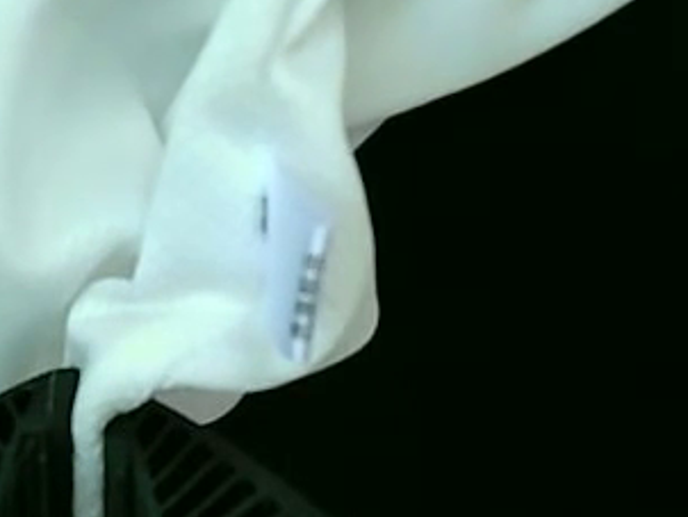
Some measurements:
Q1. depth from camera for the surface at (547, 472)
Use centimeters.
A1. 19.7 centimeters.

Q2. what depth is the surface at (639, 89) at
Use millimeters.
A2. 152 millimeters.

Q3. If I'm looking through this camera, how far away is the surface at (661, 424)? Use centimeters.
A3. 19.4 centimeters.

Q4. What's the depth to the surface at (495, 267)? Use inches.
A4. 6.5 inches.

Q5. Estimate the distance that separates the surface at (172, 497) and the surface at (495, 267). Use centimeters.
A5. 6.5 centimeters.

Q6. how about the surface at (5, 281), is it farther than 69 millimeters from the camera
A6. Yes.

